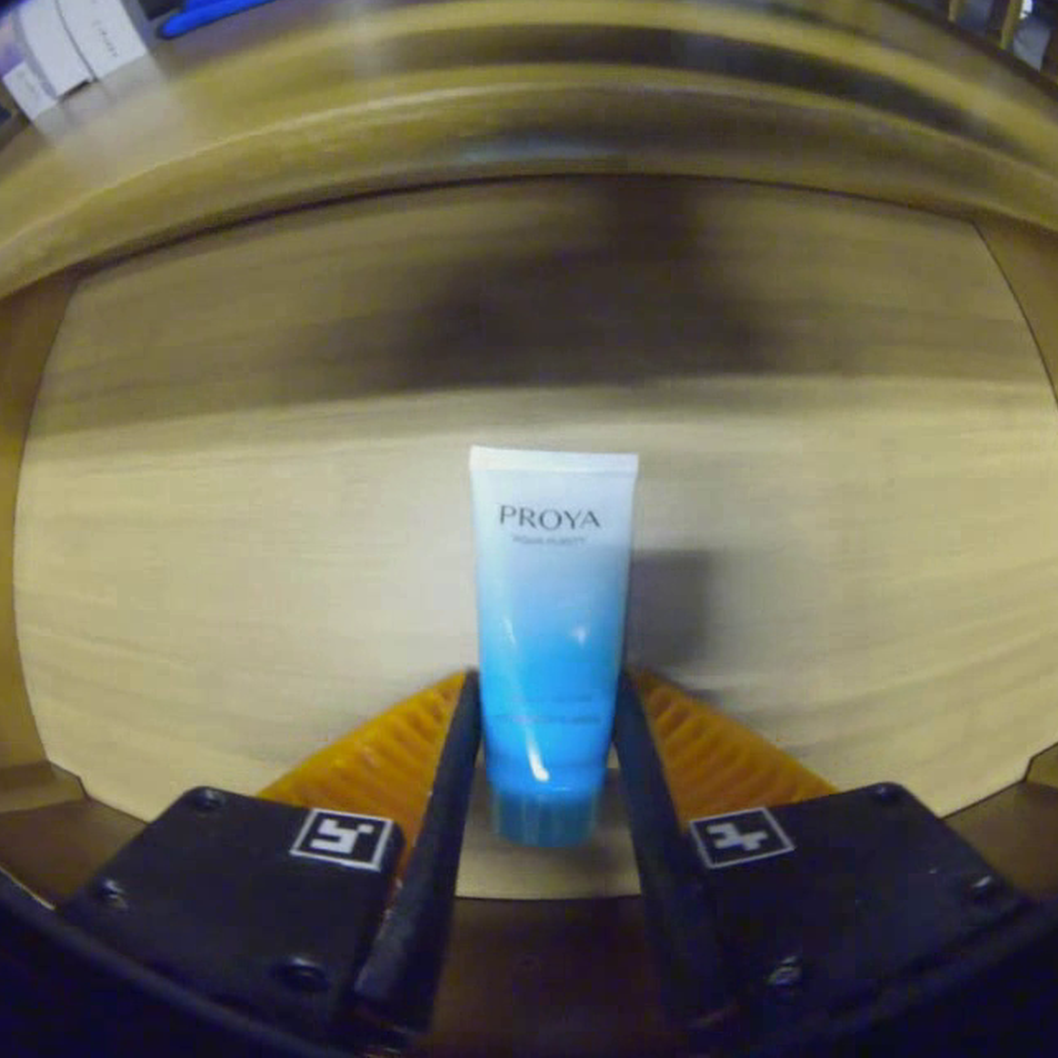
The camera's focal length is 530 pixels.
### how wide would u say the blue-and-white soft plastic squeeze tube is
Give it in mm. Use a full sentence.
The width across the blue-and-white soft plastic squeeze tube works out to 31 millimetres.

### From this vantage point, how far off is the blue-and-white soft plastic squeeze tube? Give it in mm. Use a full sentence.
Looking through the camera, the blue-and-white soft plastic squeeze tube is about 106 millimetres away.

